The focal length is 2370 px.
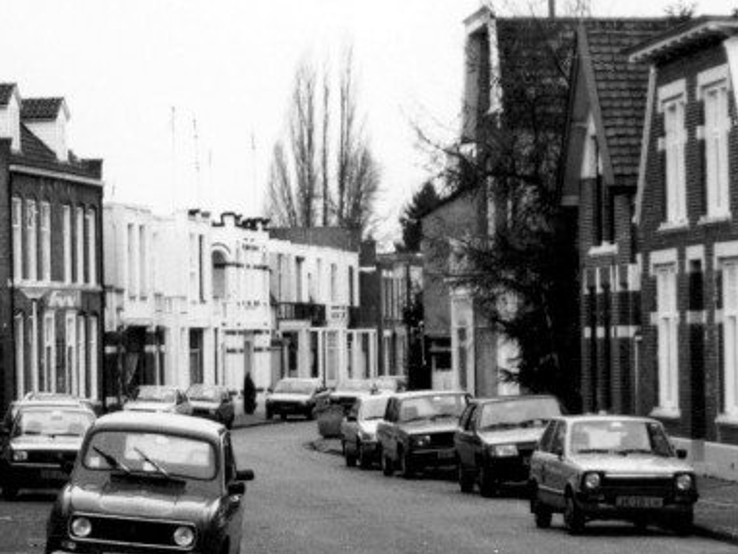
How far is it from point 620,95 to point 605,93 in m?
0.44

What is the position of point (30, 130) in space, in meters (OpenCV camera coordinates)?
(-10.80, -4.65, 75.94)

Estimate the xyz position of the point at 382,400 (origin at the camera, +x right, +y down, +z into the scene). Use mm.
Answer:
(329, 2981, 57470)

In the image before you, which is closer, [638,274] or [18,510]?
[18,510]

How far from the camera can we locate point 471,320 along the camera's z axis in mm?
71956

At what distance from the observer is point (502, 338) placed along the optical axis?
201 feet

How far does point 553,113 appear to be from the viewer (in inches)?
2343

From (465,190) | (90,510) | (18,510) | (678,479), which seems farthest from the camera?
(465,190)

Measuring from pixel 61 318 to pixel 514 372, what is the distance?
20.4 meters

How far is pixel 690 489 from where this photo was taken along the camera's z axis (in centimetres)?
3121

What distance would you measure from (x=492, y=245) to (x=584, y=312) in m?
5.13

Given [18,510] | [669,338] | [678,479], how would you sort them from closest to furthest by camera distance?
1. [678,479]
2. [18,510]
3. [669,338]

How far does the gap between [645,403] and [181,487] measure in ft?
85.0

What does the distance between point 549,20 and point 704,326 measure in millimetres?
17990

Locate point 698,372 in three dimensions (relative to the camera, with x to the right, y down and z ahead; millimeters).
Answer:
(6112, 1779, 43951)

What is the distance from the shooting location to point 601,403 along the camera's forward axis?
172 ft

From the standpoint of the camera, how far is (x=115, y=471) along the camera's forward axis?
23.3 metres

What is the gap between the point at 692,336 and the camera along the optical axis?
44.1 m

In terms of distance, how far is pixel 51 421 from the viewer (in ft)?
135

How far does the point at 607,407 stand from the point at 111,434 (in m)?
29.3

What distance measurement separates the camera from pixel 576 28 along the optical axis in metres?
55.2

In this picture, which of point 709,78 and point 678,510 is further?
point 709,78

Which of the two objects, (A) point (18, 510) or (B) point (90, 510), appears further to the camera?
(A) point (18, 510)
